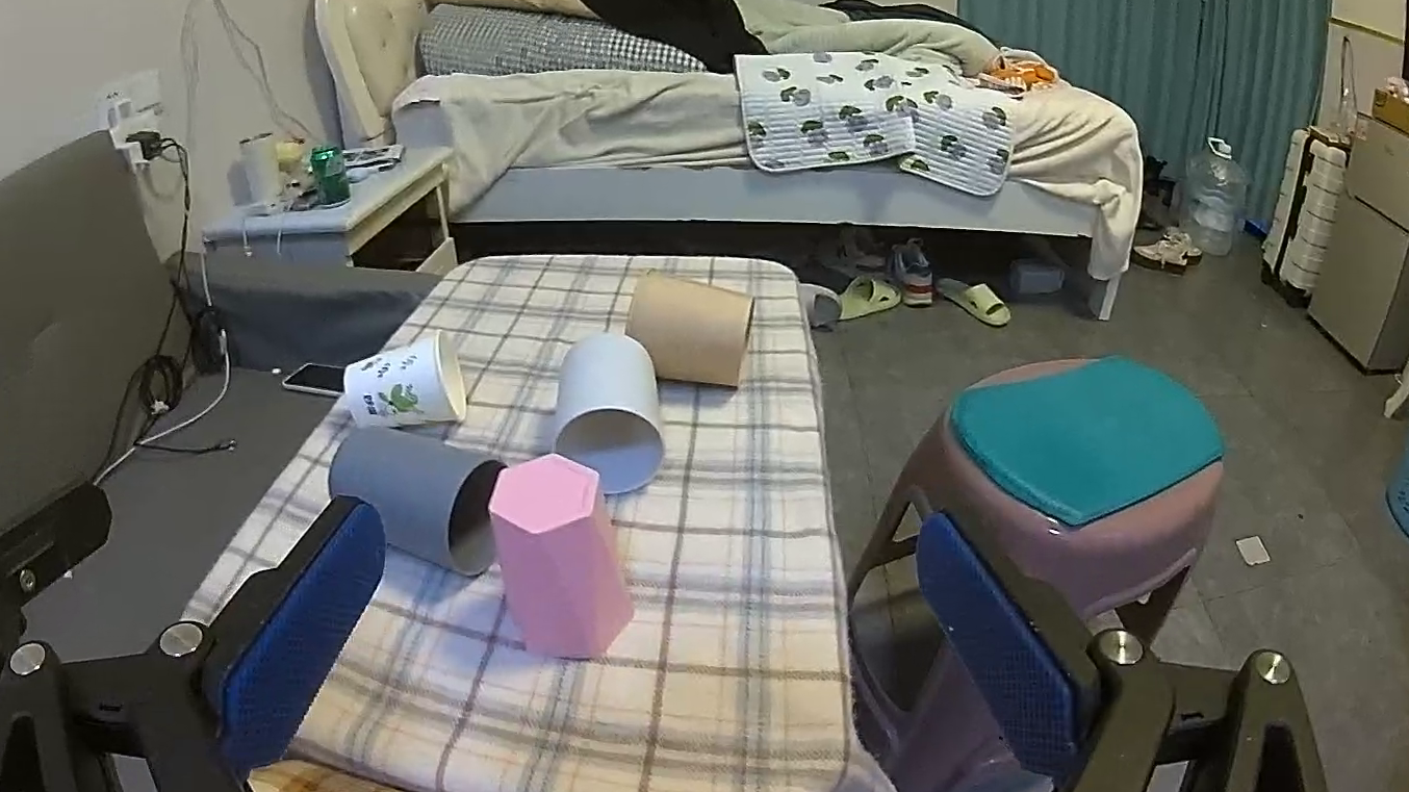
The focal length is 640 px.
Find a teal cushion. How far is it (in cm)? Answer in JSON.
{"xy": [1058, 506], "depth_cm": 41.3}
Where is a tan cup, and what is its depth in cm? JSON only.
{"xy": [690, 329], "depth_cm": 47.2}
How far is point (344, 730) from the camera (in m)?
0.247
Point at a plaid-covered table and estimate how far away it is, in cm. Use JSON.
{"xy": [738, 557], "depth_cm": 35.5}
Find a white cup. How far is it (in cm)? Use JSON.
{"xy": [608, 410], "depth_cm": 37.8}
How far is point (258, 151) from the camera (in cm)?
110.4
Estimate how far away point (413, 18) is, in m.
1.620
